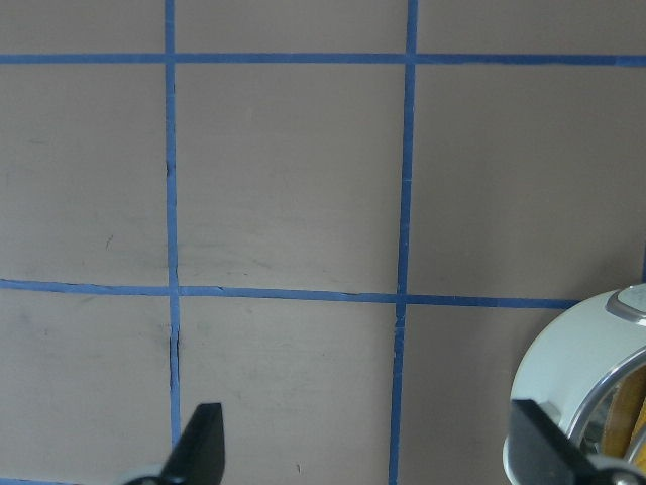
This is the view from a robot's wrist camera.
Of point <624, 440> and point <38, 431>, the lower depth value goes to point <624, 440>.
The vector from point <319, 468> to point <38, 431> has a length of 32.2 cm.
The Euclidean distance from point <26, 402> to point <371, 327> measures 40.0 cm.
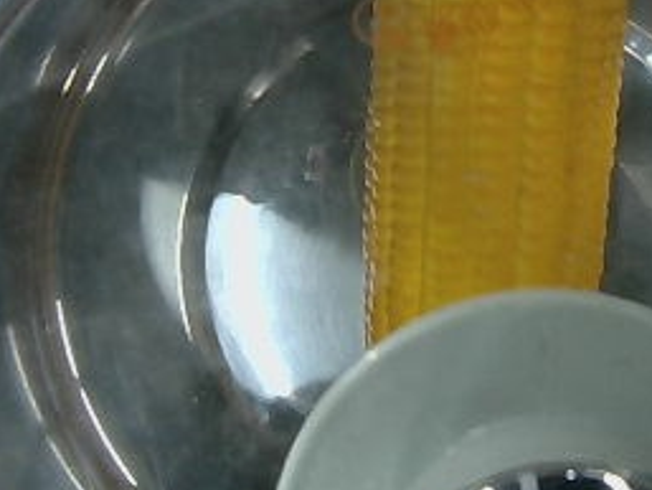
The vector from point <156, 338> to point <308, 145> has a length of 5.4 cm.
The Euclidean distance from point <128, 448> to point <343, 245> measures 6.4 cm.
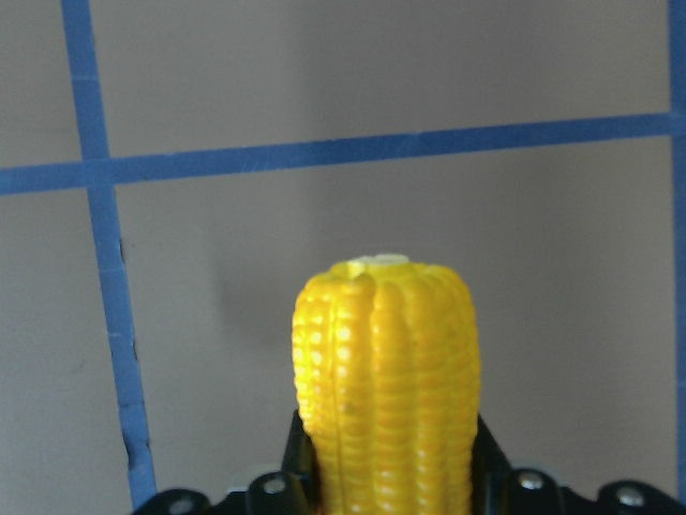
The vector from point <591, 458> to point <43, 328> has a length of 23.8 cm.
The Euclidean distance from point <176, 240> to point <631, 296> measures 19.5 cm.
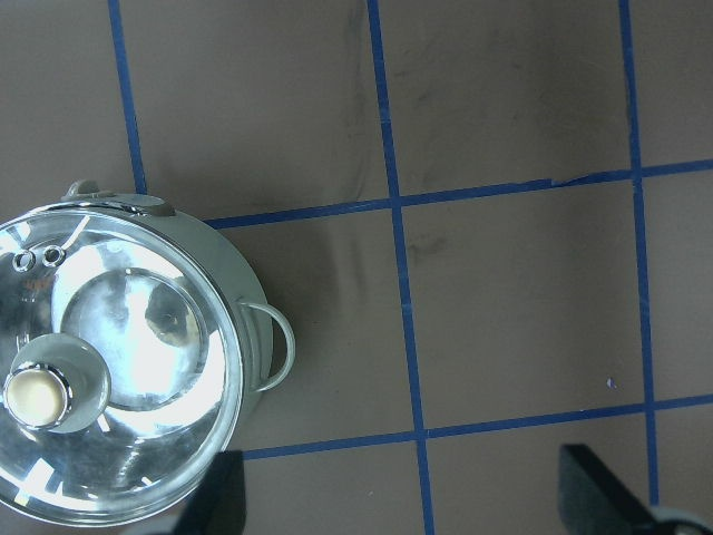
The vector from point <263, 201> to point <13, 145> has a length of 24.5 cm.
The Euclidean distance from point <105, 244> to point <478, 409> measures 37.9 cm.
